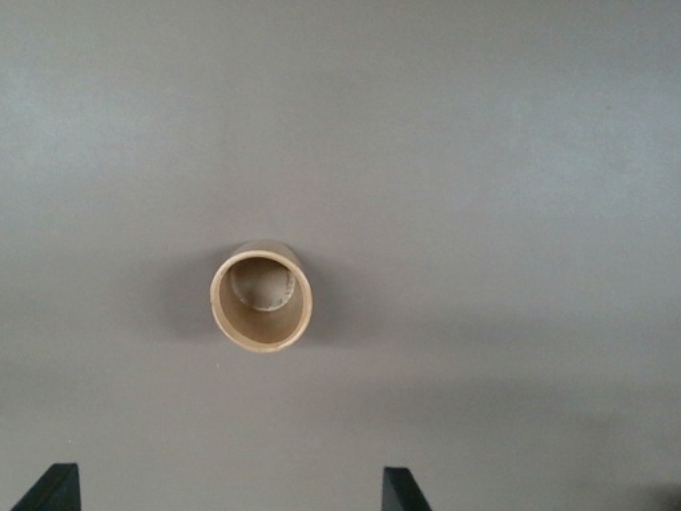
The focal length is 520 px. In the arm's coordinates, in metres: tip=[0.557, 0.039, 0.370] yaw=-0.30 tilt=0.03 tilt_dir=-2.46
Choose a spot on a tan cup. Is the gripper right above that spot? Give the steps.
Tan cup: at (260, 288)
Going straight down, the gripper lands at: (263, 296)
Error right in the picture ≈ -0.003 m
Error up in the picture ≈ 0.009 m
Picture right, in the arm's axes = (cos(yaw), sin(yaw)) = (cos(-0.30), sin(-0.30)) = (0.955, -0.296)
Picture up, in the arm's axes = (-sin(yaw), cos(yaw)) = (0.296, 0.955)
Move = error right · picture right + error up · picture up = -0.003 · (0.955, -0.296) + 0.009 · (0.296, 0.955) = (0.000, 0.009) m
New position = tip + move = (0.557, 0.039) + (0.000, 0.009) = (0.557, 0.048) m
Distance to move = √(0.000² + 0.009²) = 0.009 m
Lined up (within 0.02 m)? 0.009 < 0.02, so yes
